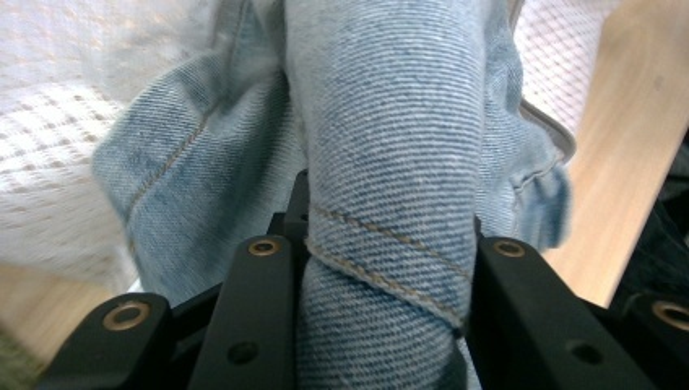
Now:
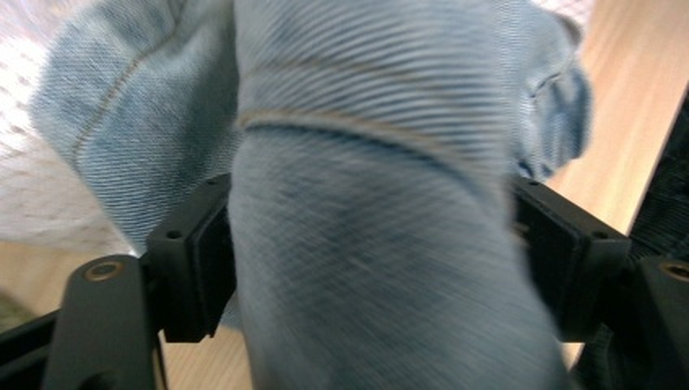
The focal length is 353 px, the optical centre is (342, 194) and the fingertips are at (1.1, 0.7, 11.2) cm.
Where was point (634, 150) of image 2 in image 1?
[610, 243]
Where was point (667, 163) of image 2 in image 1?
[638, 257]
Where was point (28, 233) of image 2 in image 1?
[37, 258]
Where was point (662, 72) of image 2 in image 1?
[637, 176]
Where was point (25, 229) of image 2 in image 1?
[35, 255]
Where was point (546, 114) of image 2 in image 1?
[528, 204]
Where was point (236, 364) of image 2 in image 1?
out of view
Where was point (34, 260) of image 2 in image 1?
[27, 283]
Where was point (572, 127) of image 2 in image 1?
[552, 219]
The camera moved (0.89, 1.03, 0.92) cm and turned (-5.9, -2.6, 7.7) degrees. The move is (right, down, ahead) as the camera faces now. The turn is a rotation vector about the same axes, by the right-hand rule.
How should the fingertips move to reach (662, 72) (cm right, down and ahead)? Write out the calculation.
In image 1: (637, 176)
Lens distortion: small
Without the rotation = (637, 176) rotated by (5.9, 2.6, -7.7) degrees = (663, 95)
Disparity in y = 95 − 72 = 23 px
Pixels from centre = 95 − 194 = -99 px
Depth = (focal length × move down − pixels from centre × move ahead) / disparity = (353 × 1.03 − (-99) × 0.92) / 23 = (363.59 − (-91.08)) / 23 = 454.67 / 23 = 19.8 cm
Right of the camera ≈ 18.1 cm
Down from the camera ≈ -6.9 cm
From the fingertips = (right, down, depth) − fingertips = (18.1, -6.9, 19.8) − (1.1, 0.7, 11.2) = (17.0, -7.6, 8.6) cm
Is that point where the fingertips would close? no
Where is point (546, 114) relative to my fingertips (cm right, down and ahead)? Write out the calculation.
In image 1: (528, 204)
Lens distortion: small
Without the rotation = (528, 204) rotated by (5.9, 2.6, -7.7) degrees = (547, 141)
Disparity in y = 141 − 114 = 27 px
Pixels from centre = 141 − 194 = -53 px
Depth = (focal length × move down − pixels from centre × move ahead) / disparity = (353 × 1.03 − (-53) × 0.92) / 27 = (363.59 − (-48.76)) / 27 = 412.35 / 27 = 15.3 cm
Right of the camera = (x − centre x) × depth / focal length = (546 − 342) × 15.3 / 353 = 8.8 cm
Down from the camera = (y − centre y) × depth / focal length = (114 − 194) × 15.3 / 353 = -3.5 cm
From the fingertips = (right, down, depth) − fingertips = (8.8, -3.5, 15.3) − (1.1, 0.7, 11.2) = (7.7, -4.2, 4.1) cm
Is that point where the fingertips would close? no
